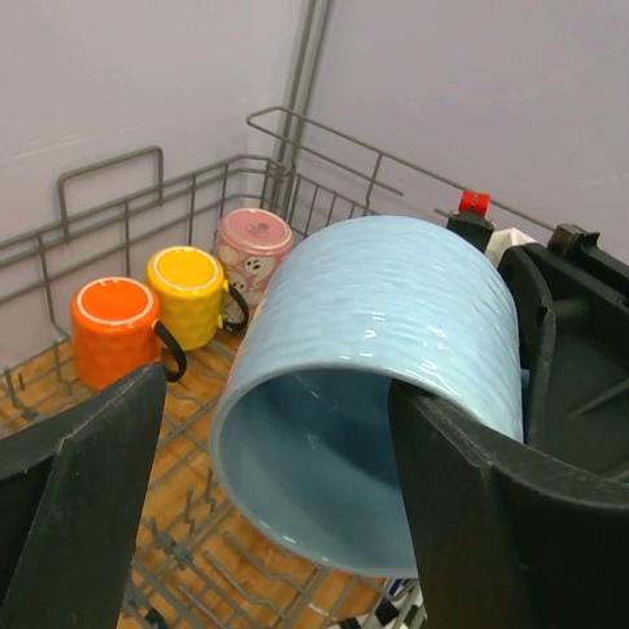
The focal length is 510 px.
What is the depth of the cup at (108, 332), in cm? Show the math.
Real size ≈ 8.6 cm
Edges: (72, 337), (164, 326)
Apparent size = √((164 − 72)² + (337 − 326)²) = 93 px
Distance from the camera = focal length × real size ÷ apparent size = 510 × 8.6 ÷ 93 = 47.2 cm
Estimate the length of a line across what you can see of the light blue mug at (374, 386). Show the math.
Real size ≈ 11.7 cm
Edges: (263, 531), (479, 251)
Apparent size = √((479 − 263)² + (531 − 251)²) = 354 px
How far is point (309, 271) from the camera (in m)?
0.161
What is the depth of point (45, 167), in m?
0.471
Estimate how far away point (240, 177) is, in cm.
72.7
